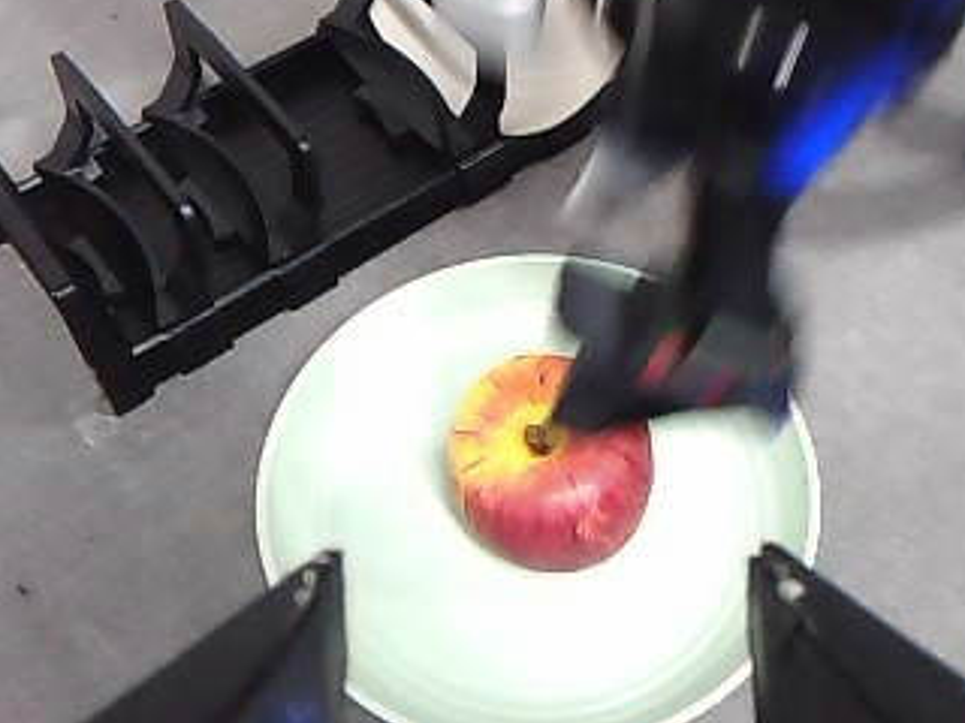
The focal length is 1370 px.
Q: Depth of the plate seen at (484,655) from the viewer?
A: 47.4 cm
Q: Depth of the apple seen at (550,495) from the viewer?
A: 44.8 cm
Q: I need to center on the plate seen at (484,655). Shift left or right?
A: left
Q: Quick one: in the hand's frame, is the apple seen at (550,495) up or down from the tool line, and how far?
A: 13.9 cm down
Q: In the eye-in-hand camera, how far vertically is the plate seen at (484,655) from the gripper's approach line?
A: 20.3 cm down
